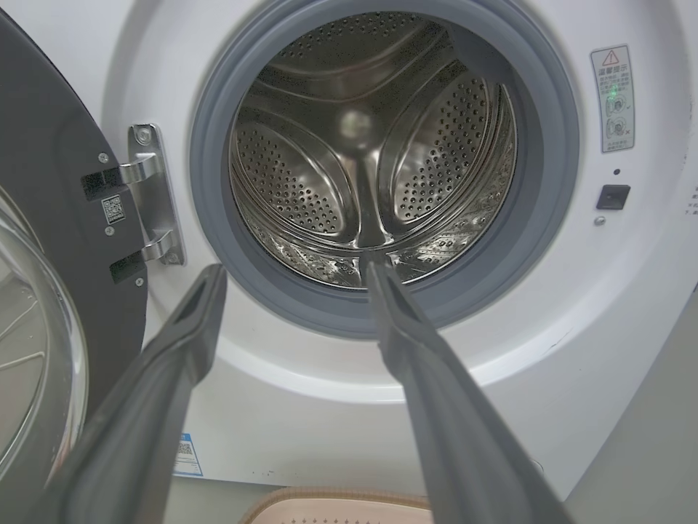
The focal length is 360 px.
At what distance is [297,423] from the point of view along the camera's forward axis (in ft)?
1.51

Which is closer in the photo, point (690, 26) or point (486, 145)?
point (690, 26)

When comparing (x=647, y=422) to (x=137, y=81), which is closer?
(x=137, y=81)

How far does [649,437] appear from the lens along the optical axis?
0.68 metres

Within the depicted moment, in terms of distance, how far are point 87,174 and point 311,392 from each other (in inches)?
12.98

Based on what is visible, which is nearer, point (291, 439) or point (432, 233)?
point (291, 439)

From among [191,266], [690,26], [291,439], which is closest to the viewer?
[690,26]

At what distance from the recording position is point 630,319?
14.84 inches

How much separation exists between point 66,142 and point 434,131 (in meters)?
0.61

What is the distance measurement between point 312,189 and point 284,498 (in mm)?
528

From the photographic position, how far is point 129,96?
0.28 metres

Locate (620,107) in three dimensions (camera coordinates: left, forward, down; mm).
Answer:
(-213, 298, -122)

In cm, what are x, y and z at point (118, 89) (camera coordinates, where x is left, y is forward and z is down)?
(19.2, 27.2, -14.4)

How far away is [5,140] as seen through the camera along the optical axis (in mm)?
188

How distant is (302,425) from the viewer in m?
0.46

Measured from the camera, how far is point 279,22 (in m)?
0.26

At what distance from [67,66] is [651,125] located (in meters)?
0.47

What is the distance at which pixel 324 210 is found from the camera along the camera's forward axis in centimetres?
75.4

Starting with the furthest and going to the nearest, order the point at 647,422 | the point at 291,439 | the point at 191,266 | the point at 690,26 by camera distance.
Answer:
the point at 647,422
the point at 291,439
the point at 191,266
the point at 690,26

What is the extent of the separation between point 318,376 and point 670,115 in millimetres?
412

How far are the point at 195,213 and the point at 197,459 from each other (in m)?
0.39

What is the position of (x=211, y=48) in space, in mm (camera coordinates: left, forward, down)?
(109, 270, -171)

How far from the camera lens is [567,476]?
0.52 meters
